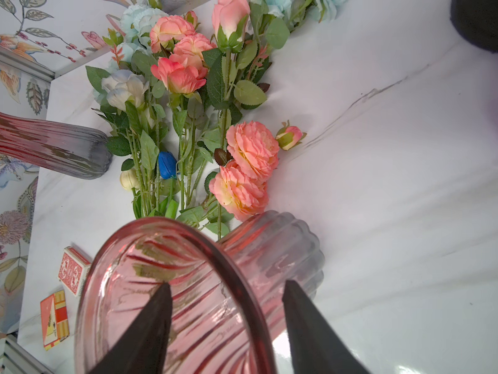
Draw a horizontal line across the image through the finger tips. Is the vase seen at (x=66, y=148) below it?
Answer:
no
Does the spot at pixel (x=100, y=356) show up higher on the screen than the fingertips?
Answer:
no
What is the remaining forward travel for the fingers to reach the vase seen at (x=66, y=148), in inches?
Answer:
12.2 in
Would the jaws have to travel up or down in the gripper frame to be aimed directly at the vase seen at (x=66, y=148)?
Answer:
down
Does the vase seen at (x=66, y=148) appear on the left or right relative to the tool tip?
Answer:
left
